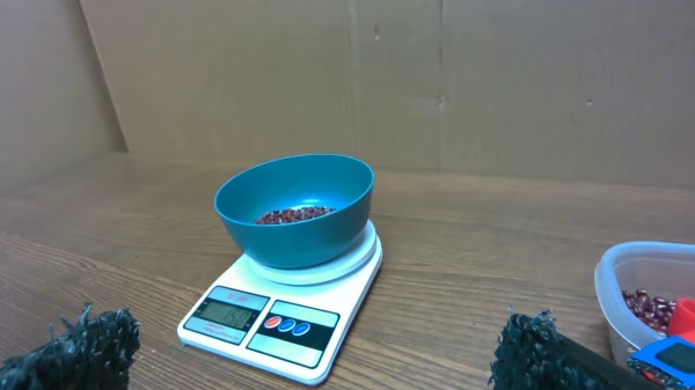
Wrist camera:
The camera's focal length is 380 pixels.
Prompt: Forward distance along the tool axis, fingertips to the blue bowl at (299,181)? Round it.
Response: Approx. 14 inches

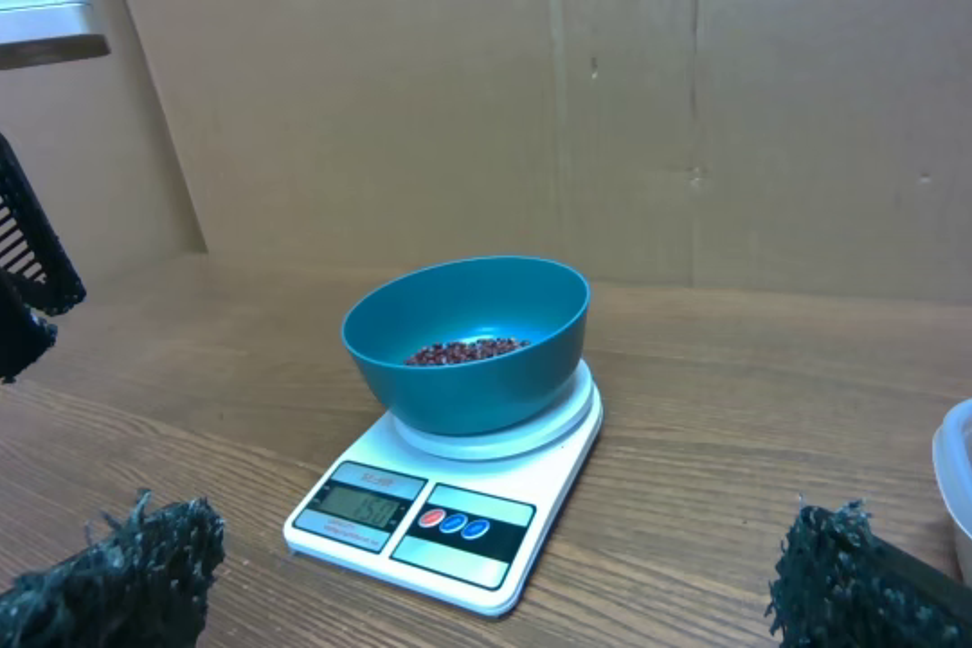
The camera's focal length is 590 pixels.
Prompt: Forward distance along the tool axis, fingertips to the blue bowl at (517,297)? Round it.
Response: Approx. 14 inches

